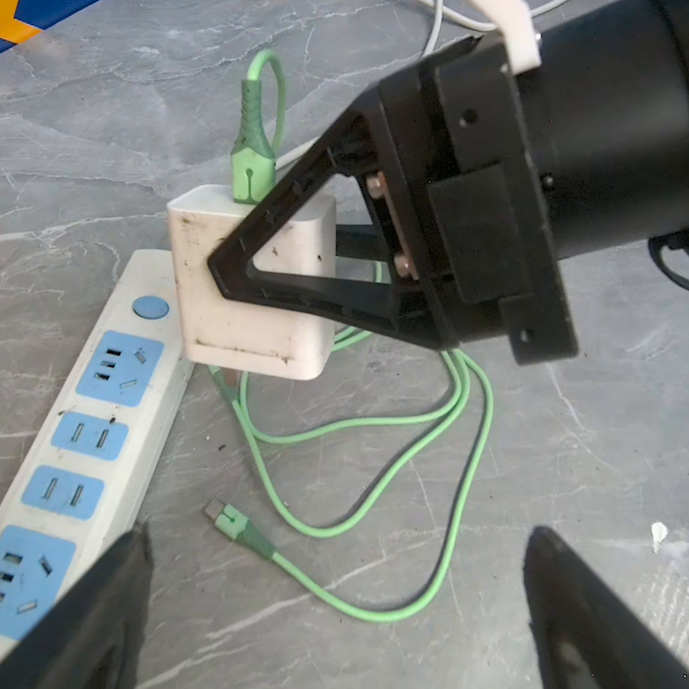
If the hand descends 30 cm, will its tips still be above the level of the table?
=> nope
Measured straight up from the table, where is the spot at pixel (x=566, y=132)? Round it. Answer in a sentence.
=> The spot at pixel (x=566, y=132) is 19 cm above the table.
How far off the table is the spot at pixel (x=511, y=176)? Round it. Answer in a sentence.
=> Measured up from the table, the spot at pixel (x=511, y=176) is at 19 cm.
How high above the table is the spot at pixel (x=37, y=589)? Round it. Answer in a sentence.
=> Relative to the table, the height of the spot at pixel (x=37, y=589) is 3 cm.
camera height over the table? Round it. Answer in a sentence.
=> The camera is 26 cm above the table.
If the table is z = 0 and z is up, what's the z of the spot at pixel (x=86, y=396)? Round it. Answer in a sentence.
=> Measured up from the table, the spot at pixel (x=86, y=396) is at 3 cm.
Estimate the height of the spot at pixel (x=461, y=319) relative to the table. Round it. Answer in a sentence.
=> The spot at pixel (x=461, y=319) is 15 cm above the table.
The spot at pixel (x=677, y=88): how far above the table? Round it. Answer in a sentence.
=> Measured up from the table, the spot at pixel (x=677, y=88) is at 20 cm.
